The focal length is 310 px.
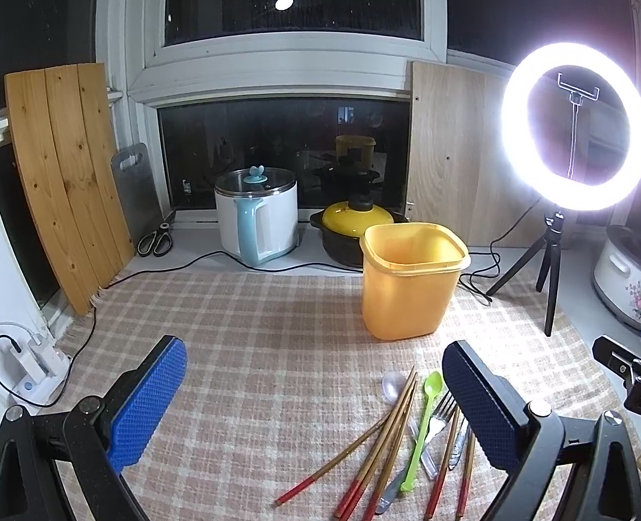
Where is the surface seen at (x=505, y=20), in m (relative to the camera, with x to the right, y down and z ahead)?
(0.473, -0.596, 0.493)

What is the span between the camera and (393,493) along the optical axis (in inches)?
9.84

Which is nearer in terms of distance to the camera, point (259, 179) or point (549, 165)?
point (549, 165)

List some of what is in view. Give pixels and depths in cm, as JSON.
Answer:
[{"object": "checked cloth", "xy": [235, 338], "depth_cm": 44.3}]

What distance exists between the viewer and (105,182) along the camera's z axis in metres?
0.510

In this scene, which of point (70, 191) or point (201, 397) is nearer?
point (201, 397)

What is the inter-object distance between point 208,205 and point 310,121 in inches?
13.89

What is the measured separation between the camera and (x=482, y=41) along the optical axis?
53.5cm

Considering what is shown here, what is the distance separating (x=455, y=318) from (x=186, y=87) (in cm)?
71.7

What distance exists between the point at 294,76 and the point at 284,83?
0.027 meters

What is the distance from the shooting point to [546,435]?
54 millimetres

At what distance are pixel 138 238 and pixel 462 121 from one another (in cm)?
79.2

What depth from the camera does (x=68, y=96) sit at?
351mm

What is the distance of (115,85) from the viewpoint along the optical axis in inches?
20.20

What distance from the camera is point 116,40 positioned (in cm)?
45.3

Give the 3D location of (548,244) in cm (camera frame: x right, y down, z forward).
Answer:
(40.0, -2.5, 43.4)

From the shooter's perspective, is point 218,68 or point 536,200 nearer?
point 218,68

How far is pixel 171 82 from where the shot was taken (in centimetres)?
55.4
